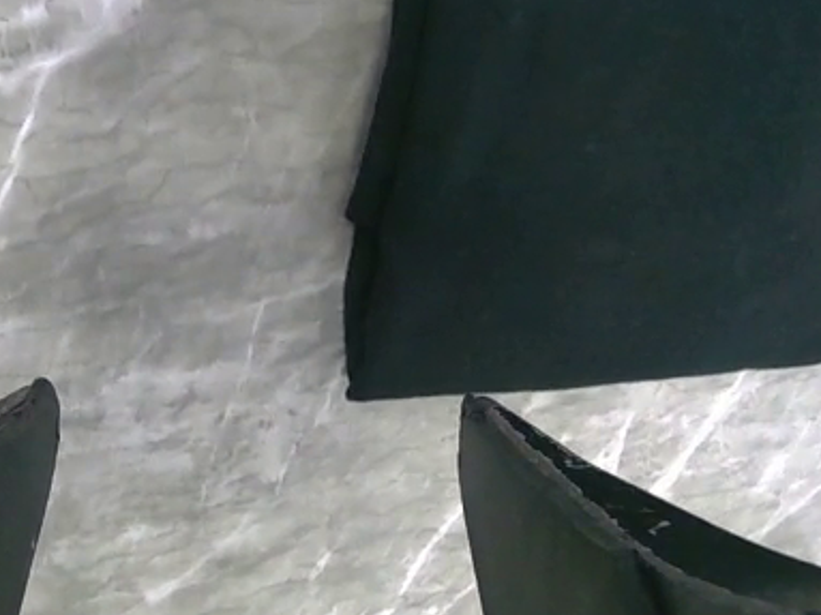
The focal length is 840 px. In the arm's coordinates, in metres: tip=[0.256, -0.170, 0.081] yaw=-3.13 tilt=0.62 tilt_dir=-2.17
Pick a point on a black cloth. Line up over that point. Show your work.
Black cloth: pixel (674, 127)
Where the gripper would land: (160, 278)
Error right in the image ≈ 0.148 m
Error up in the image ≈ 0.031 m
Image right, in the arm's axes = (cos(yaw), sin(yaw)) = (cos(-3.13), sin(-3.13)) = (-1.000, -0.012)
Image up, in the arm's axes = (-sin(yaw), cos(yaw)) = (0.012, -1.000)
Move = error right × image right + error up × image up = 0.148 × (-1.000, -0.012) + 0.031 × (0.012, -1.000) = (-0.148, -0.033) m
Target = tip + move = (0.256, -0.170) + (-0.148, -0.033) = (0.108, -0.203) m
Distance to move = √((-0.148)² + (-0.033)²) = 0.152 m
Lined up before moving (within 0.02 m)? 0.152 ≥ 0.02, so no
